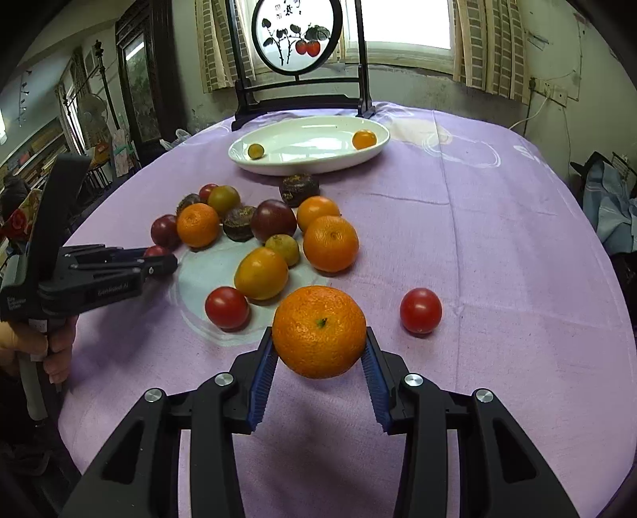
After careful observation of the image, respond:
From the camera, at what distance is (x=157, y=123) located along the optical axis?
1.17 metres

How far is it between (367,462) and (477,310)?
13.0 cm

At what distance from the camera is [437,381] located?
12.8 cm

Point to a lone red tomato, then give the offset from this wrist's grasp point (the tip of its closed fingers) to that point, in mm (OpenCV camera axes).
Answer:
(421, 310), offset (61, -13, 12)

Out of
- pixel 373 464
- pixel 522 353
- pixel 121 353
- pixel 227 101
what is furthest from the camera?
pixel 227 101

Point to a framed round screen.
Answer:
[299, 36]

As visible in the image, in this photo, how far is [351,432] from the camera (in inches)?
4.55

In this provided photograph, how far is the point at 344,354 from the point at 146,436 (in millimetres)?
79

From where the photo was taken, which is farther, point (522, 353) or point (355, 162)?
point (355, 162)

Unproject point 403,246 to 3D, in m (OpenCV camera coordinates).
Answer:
(0.074, -0.022, 0.209)

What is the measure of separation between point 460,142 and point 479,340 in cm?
39.9

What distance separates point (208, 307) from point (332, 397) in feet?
0.33

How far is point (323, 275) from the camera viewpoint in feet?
0.64

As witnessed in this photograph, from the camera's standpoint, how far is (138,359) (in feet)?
0.50

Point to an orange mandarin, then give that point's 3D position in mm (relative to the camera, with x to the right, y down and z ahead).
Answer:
(319, 330), at (0, 24, 97)

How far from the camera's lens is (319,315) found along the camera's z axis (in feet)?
0.33

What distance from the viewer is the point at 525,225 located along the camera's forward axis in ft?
0.68

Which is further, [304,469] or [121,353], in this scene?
[121,353]

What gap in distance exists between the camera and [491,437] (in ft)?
0.14

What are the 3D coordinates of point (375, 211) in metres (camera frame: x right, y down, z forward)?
(0.058, -0.063, 0.246)
